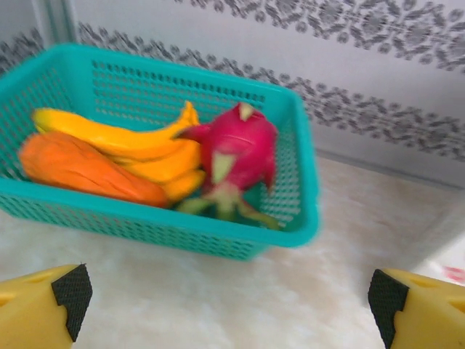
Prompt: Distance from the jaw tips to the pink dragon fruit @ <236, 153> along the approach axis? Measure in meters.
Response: 0.226 m

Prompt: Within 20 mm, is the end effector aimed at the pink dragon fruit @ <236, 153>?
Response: no

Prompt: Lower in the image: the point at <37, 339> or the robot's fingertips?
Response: the point at <37, 339>

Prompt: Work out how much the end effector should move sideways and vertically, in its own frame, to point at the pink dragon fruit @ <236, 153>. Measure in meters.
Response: 0.007 m right, 0.044 m down

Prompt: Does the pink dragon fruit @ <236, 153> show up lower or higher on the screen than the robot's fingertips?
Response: higher

